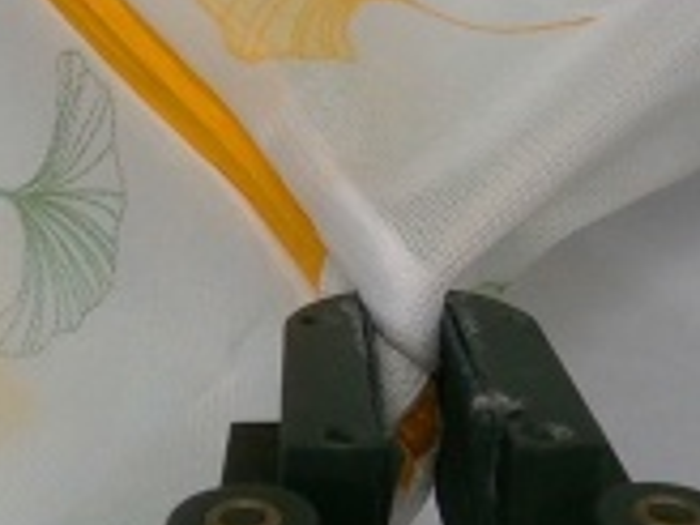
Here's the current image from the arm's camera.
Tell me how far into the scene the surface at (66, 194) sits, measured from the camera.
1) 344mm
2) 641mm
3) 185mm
3)

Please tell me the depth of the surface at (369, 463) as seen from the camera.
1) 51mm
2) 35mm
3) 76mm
3)

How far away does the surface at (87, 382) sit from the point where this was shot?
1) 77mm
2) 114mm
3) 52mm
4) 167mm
4)

